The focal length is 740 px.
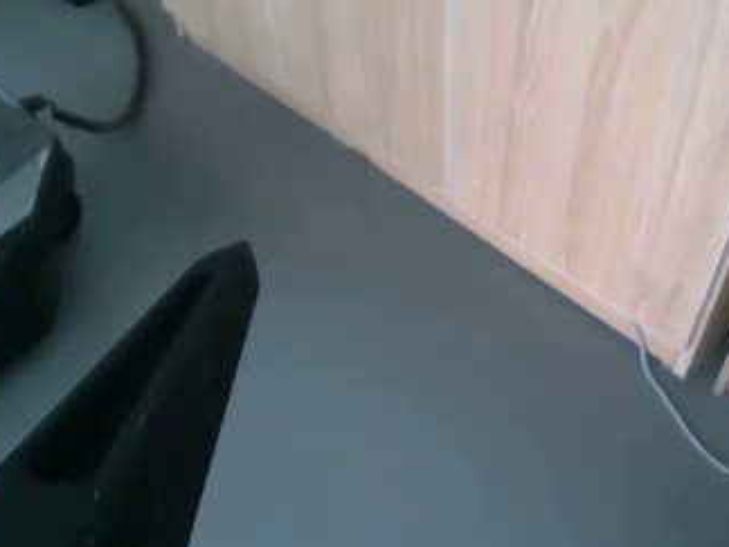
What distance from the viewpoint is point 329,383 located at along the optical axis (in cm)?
99.1

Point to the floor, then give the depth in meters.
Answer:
(426, 370), 0.991 meters

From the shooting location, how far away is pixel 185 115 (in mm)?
1380

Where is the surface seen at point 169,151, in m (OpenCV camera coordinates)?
(-0.319, -0.202, 1.318)

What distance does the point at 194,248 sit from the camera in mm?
1168

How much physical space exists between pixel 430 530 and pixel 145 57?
1088 mm

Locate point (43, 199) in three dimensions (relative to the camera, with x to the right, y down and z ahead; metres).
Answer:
(-0.401, -0.093, 1.018)

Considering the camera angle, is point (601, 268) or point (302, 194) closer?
point (601, 268)

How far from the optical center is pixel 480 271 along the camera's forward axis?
1091mm

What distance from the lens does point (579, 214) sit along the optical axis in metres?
0.90

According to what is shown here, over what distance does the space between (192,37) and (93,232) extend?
462 millimetres

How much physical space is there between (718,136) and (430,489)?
1.688ft

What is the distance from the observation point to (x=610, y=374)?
0.96 m

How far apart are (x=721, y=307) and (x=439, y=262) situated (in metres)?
0.42

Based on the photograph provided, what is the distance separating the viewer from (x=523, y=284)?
3.501 ft

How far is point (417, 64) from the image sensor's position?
39.21 inches

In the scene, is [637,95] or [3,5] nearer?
[637,95]
